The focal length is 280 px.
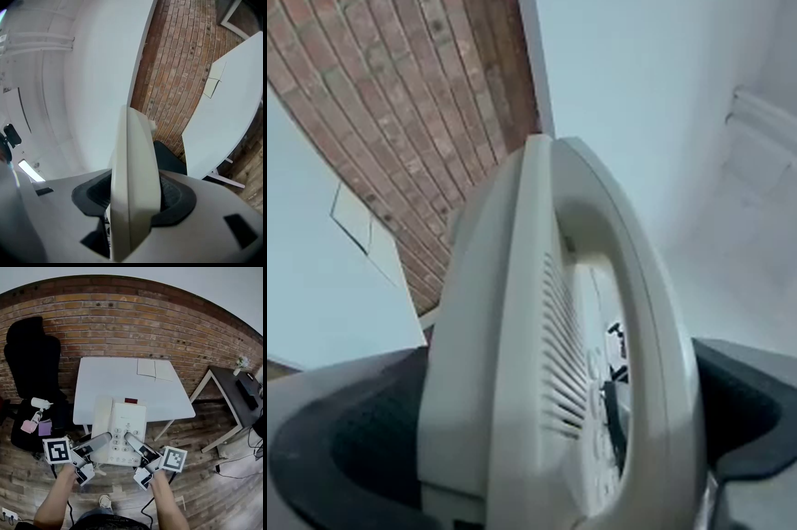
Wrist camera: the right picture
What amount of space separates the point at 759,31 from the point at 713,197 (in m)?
1.666

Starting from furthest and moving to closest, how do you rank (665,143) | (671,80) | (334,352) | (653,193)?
(653,193) > (665,143) > (671,80) > (334,352)

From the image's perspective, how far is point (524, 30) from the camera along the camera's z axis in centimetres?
60.8

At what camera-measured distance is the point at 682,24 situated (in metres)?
0.705

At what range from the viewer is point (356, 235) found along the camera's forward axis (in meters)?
0.679

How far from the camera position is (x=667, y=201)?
5.850 ft

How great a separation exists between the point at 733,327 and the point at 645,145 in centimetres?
221.2

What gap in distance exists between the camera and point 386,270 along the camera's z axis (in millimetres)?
789

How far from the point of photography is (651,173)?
4.516 feet

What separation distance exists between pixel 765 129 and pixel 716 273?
1.692 meters

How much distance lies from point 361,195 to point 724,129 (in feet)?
6.904

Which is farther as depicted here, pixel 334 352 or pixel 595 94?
pixel 595 94

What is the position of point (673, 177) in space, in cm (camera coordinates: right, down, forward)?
(90.0, -54.1, 156.7)

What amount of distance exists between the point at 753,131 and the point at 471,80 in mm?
1784

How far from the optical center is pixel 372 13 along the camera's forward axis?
447 mm

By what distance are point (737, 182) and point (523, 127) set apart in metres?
2.119

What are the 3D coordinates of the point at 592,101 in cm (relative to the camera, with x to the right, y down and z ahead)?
(20.2, -54.8, 81.6)

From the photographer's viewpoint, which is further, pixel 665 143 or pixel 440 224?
pixel 665 143

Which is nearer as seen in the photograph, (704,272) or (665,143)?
(665,143)

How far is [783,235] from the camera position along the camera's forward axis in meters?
1.856

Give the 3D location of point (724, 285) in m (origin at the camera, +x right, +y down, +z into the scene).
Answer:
(1.968, 0.272, 2.517)

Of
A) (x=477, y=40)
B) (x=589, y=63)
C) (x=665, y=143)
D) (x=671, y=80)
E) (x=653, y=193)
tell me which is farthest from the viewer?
(x=653, y=193)

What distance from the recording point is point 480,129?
85.6 centimetres
